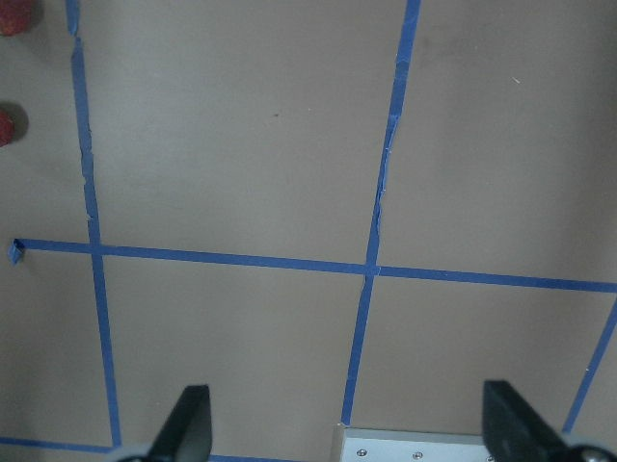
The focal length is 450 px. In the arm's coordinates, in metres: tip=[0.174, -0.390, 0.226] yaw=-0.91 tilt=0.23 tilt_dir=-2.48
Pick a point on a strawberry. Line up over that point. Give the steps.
Strawberry: at (12, 19)
Going straight down, the gripper lands at: (325, 211)
Error right in the image ≈ -0.211 m
Error up in the image ≈ 0.152 m
Image right, in the arm's axes = (cos(yaw), sin(yaw)) = (cos(-0.91), sin(-0.91)) = (0.614, -0.790)
Image up, in the arm's axes = (-sin(yaw), cos(yaw)) = (0.790, 0.614)
Move = error right × image right + error up × image up = -0.211 × (0.614, -0.790) + 0.152 × (0.790, 0.614) = (-0.009, 0.260) m
Target = tip + move = (0.174, -0.390) + (-0.009, 0.260) = (0.165, -0.130) m
Distance to move = √((-0.009)² + 0.260²) = 0.260 m
Lined up before the move (within 0.02 m)? 0.260 ≥ 0.02, so no
